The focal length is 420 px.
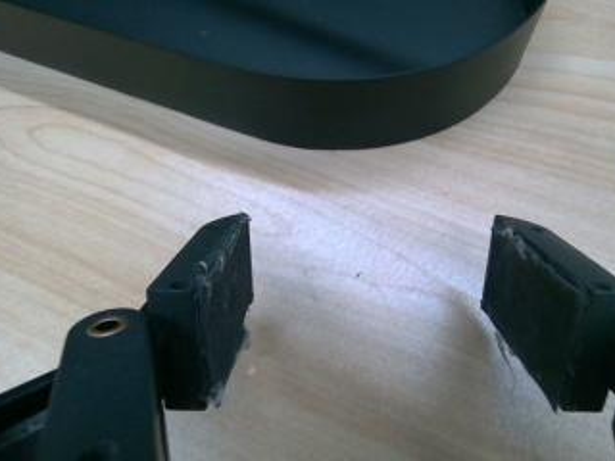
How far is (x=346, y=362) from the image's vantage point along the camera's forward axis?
4.16 inches

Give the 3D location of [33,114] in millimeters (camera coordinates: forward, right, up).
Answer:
(158, -99, 42)

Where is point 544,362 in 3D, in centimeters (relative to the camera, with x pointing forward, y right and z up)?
(7.2, 4.3, -2.4)

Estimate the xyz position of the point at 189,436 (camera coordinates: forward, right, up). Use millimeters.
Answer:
(100, -28, -49)

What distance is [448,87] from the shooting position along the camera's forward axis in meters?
0.12

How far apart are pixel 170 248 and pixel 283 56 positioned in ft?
0.28

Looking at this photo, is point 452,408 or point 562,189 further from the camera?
point 562,189

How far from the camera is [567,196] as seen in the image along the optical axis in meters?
0.12

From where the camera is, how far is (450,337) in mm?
106

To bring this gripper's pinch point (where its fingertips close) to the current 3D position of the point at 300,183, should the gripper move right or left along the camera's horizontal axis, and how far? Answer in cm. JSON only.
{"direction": "left", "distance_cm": 1.8}

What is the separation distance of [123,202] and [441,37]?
13.1cm

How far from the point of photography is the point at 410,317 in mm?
110

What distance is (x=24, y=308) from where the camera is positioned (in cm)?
12.1

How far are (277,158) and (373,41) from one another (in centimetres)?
6.5

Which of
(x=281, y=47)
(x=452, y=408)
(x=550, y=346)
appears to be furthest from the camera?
(x=281, y=47)

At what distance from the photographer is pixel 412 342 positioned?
0.349 ft

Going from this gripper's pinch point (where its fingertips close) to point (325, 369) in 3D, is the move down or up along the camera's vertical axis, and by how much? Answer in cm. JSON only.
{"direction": "down", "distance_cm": 2.9}

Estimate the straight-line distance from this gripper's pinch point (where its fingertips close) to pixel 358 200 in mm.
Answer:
23

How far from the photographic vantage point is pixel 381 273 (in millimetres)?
116

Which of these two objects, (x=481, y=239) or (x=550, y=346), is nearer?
(x=550, y=346)

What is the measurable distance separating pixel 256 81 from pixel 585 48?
13.0 cm

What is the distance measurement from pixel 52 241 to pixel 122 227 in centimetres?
2.1

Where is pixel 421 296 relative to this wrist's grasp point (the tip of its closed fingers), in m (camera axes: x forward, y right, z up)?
(0.001, 0.015, -0.012)

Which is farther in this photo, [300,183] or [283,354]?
[300,183]

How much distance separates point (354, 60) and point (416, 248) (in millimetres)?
80

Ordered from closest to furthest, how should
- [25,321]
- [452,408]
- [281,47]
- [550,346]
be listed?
[550,346] → [452,408] → [25,321] → [281,47]

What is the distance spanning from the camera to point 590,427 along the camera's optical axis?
9.2 centimetres
